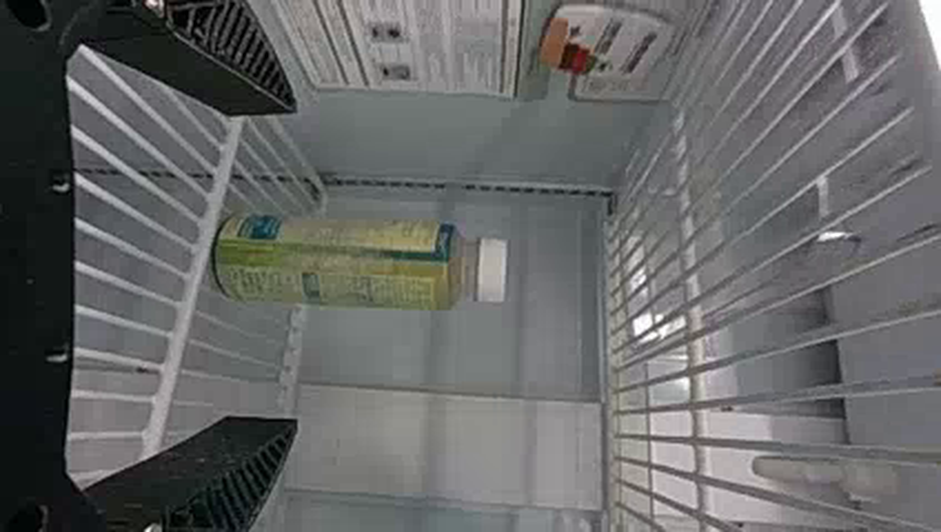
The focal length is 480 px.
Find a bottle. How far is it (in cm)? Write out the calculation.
Location: (356, 264)
Endpoints: (213, 258), (504, 268)
Apparent size = √((504 - 213)² + (268 - 258)²) = 291 px
True size ≈ 17.3 cm
Distance = focal length × true size / apparent size = 480 × 17.3 / 291 = 28.5 cm
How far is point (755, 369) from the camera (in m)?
0.426
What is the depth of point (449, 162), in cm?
42.3
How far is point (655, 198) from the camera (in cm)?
32.8
